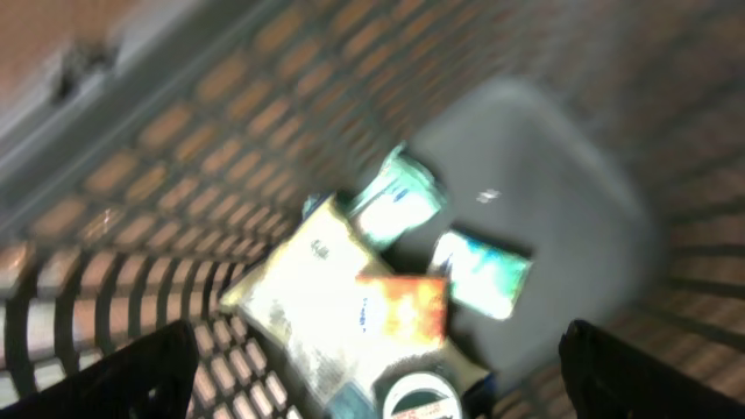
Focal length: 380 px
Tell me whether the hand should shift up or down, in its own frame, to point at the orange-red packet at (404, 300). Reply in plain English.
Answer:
In the gripper's own frame, pointing straight at the orange-red packet at (404, 300) requires the gripper to move down.
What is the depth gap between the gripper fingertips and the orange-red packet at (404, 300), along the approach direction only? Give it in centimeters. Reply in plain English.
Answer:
Moving straight along its axis, the tool tip reaches the level of the orange-red packet at (404, 300) after 15.9 centimeters.
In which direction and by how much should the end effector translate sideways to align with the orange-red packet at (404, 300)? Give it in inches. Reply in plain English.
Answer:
With respect to the gripper tips, the lateral displacement of the orange-red packet at (404, 300) is 0.9 inches right.
